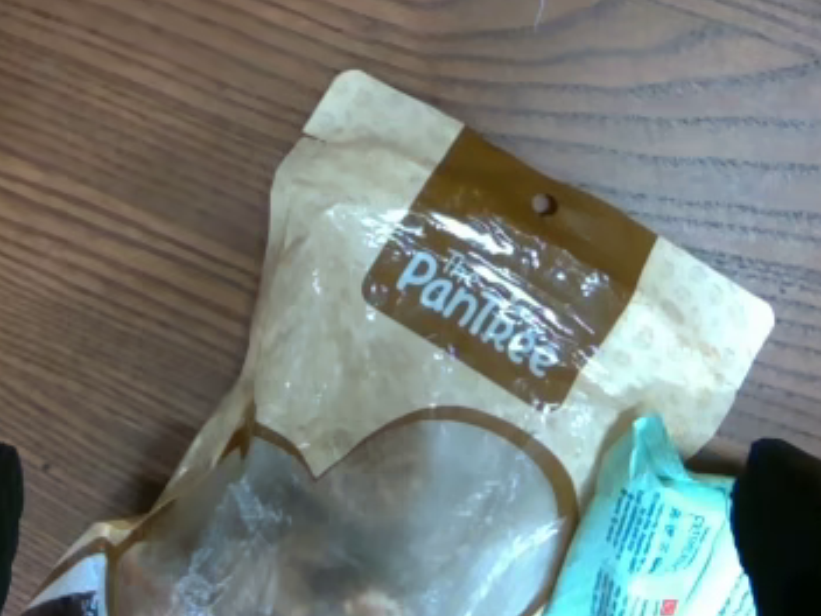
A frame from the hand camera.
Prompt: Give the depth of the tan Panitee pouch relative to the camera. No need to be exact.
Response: The tan Panitee pouch sits about 22 centimeters away.

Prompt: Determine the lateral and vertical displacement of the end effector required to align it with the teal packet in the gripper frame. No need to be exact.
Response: The offset is 8 centimeters to the right and 11 centimeters down.

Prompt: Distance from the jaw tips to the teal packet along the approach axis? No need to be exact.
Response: Approx. 7 centimeters.

